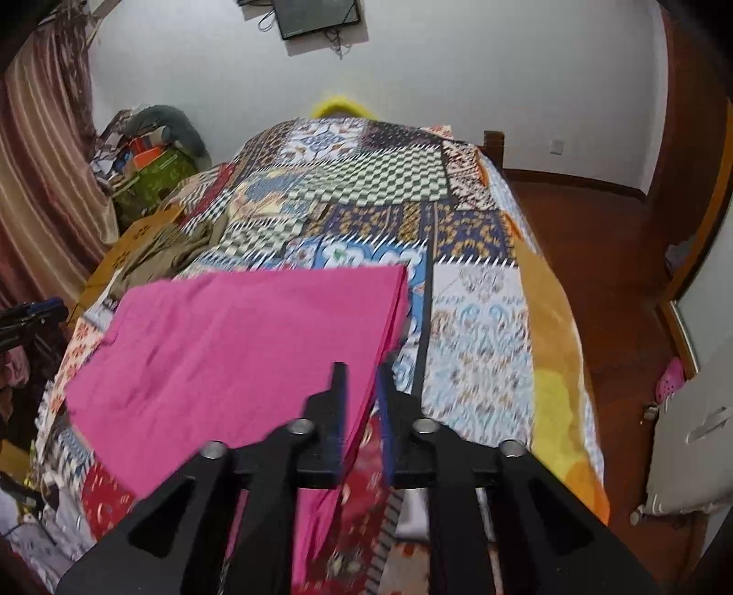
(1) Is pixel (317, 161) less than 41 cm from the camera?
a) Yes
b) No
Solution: b
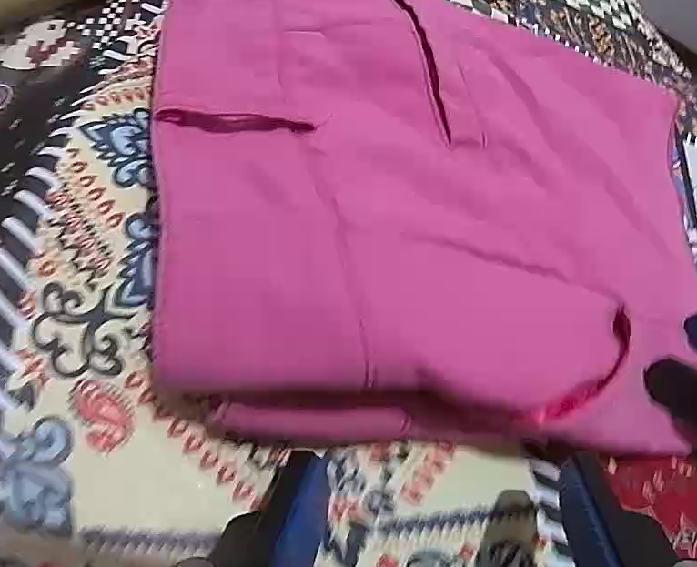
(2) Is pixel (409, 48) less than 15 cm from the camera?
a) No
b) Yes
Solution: a
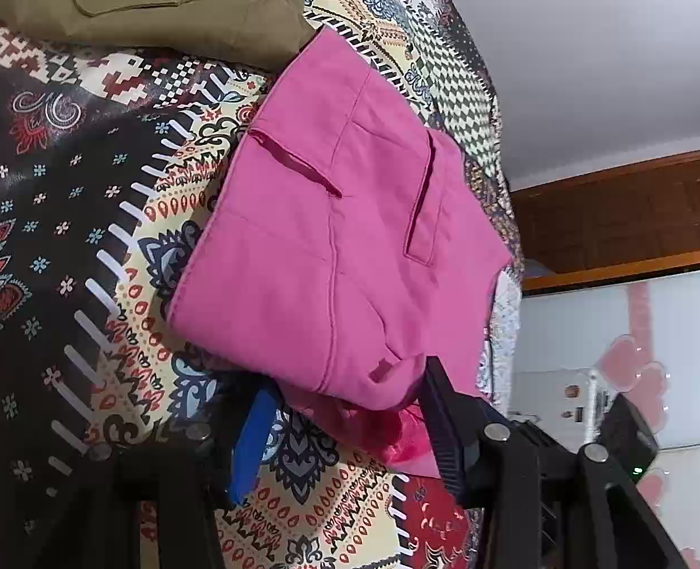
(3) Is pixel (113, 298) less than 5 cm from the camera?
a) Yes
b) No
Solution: b
